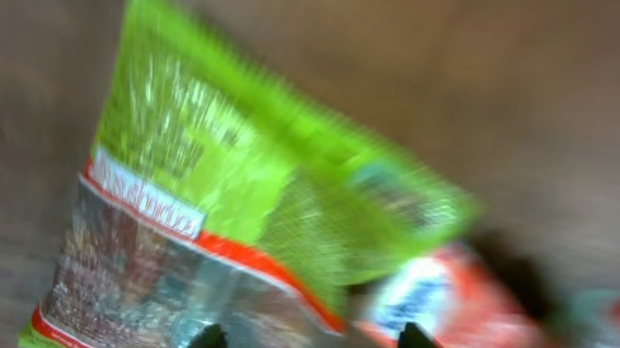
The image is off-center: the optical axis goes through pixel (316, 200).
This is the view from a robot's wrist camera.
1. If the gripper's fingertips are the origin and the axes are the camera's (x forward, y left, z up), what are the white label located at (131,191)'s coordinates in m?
(0.052, 0.065, 0.037)
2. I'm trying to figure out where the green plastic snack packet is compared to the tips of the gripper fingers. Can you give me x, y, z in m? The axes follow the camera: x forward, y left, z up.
(0.047, 0.020, 0.032)
